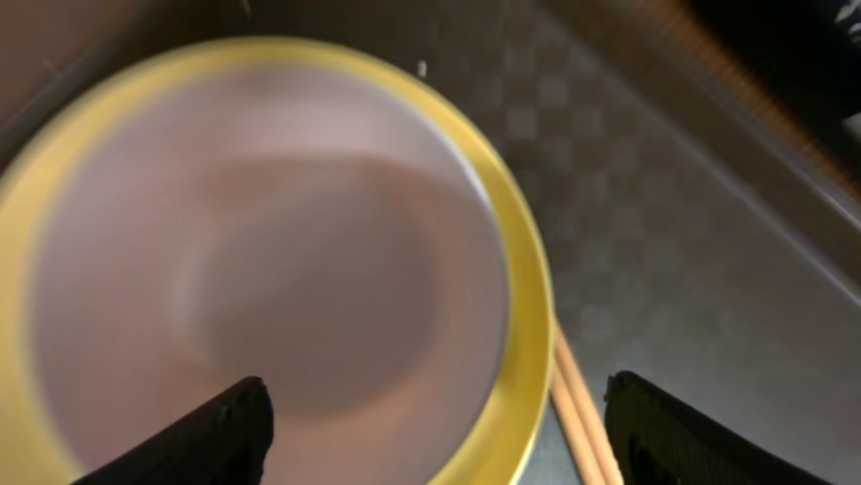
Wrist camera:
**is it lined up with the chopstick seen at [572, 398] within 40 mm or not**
no

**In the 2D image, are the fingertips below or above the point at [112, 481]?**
The fingertips appear above the point at [112, 481] in the 2D image.

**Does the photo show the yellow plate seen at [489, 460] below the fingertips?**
Yes.

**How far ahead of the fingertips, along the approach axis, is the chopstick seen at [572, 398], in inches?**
Approx. 1.6 in.

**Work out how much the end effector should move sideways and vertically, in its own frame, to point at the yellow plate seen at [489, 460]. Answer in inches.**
Go 0.7 in to the right and 1.9 in down.

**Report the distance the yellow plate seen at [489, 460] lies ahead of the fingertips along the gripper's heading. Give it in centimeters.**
2.2 cm.

